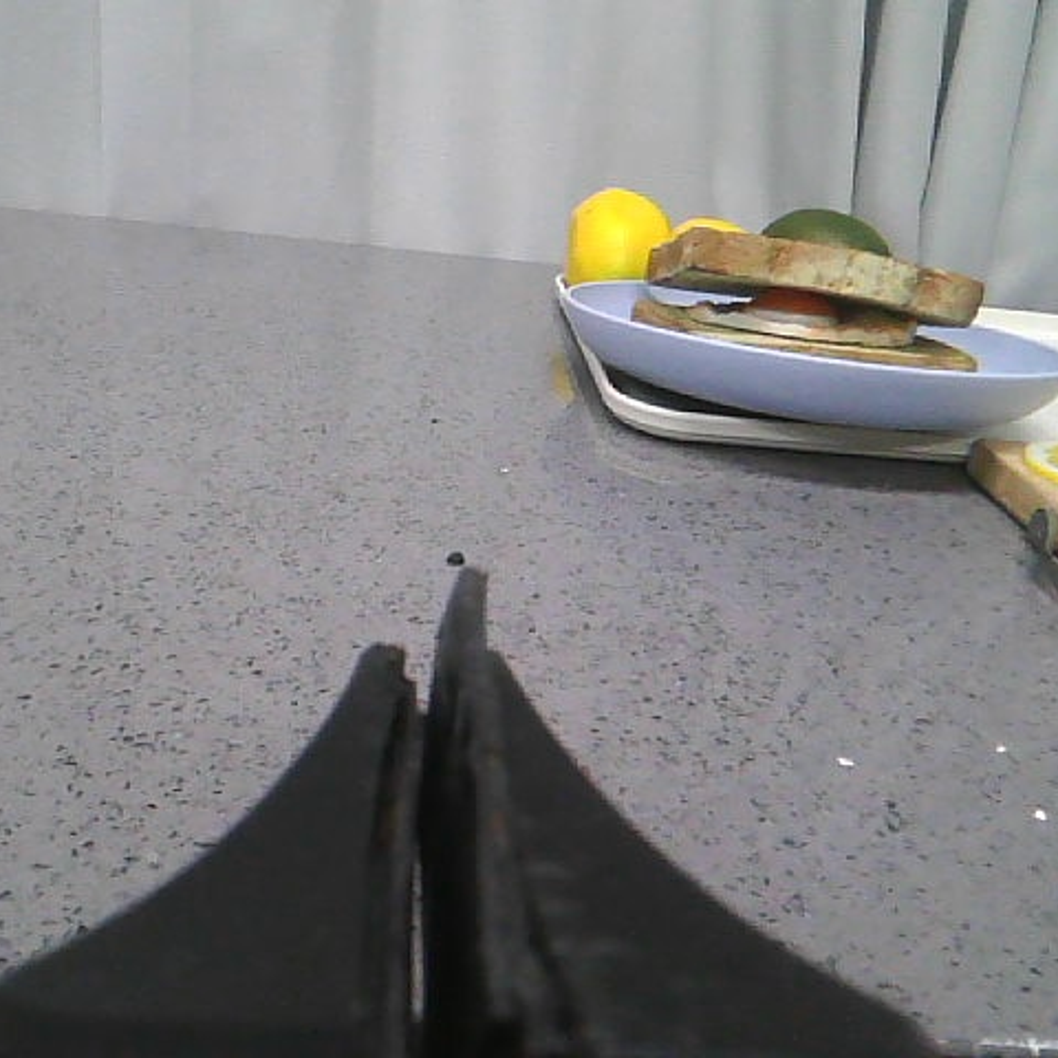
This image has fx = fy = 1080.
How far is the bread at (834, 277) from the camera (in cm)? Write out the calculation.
True size: about 14.5 cm
Edges: (652, 251), (981, 298)
Size in pixels = sqrt((981 - 652)^2 + (298 - 251)^2) = 332 px
Depth = focal length * true size / size in pixels = 1080 * 14.5 / 332 = 47.2 cm
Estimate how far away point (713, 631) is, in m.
0.317
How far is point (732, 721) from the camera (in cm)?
27.6
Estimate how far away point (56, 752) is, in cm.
24.0
